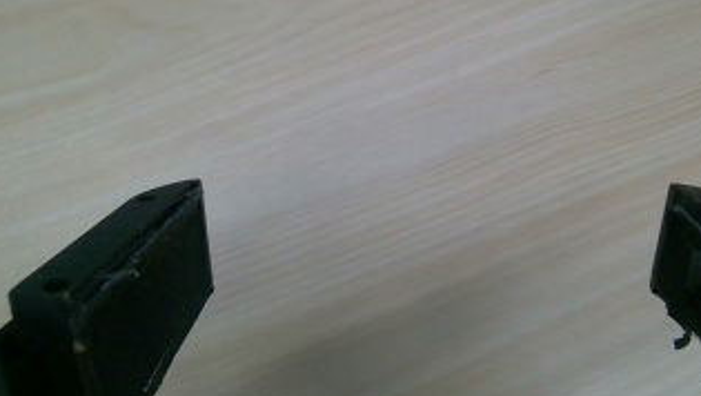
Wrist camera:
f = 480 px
Between point (x=662, y=354) and point (x=599, y=72), the nearer to the camera turns out to be point (x=662, y=354).
Measured in 3D, the distance from point (x=662, y=354) to point (x=12, y=274) is 179 mm.
From the lens, point (x=250, y=174) is about 147 mm away.
The depth at point (x=435, y=150) is 149 mm.
In this image, the depth of point (x=12, y=274) is roughly 137 mm.
Along the camera's viewing axis, point (x=94, y=125) is 151 mm out.
Point (x=94, y=125) lies at a distance from point (x=435, y=150) of about 104 mm.
